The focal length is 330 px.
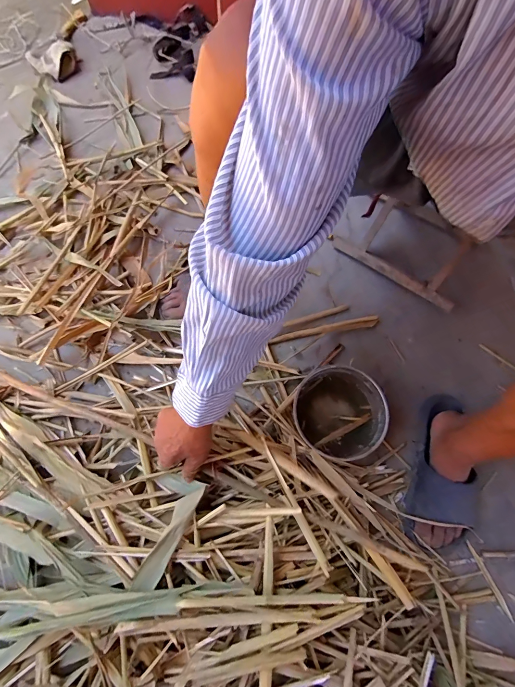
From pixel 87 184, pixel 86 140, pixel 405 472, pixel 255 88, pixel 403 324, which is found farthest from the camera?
pixel 86 140

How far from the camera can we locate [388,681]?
432 mm

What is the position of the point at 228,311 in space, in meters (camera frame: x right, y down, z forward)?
(-0.028, -0.029, 0.314)

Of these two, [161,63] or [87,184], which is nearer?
[87,184]

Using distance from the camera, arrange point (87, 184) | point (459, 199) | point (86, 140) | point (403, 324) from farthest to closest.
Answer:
point (86, 140) → point (87, 184) → point (403, 324) → point (459, 199)

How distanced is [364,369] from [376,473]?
0.655ft

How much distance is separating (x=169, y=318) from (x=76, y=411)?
248mm

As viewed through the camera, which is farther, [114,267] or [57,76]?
[57,76]

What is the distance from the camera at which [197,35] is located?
3.543 ft

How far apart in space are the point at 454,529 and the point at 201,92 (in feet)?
2.357

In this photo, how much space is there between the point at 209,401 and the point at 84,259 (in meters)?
0.497

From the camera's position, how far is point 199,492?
49.4 cm

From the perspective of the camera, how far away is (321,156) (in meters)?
0.222

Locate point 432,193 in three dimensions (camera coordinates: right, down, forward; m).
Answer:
(0.176, -0.150, 0.344)

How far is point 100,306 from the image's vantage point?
687 mm

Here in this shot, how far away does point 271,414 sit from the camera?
0.607 meters

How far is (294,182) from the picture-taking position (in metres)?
0.236

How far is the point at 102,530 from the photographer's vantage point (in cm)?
48.5

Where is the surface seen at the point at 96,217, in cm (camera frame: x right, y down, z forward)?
(-36.4, -28.3, 75.3)

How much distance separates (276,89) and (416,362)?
0.616 m

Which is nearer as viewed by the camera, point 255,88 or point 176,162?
point 255,88

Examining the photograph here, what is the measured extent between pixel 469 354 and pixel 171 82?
43.94 inches

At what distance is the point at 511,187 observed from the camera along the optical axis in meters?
0.266
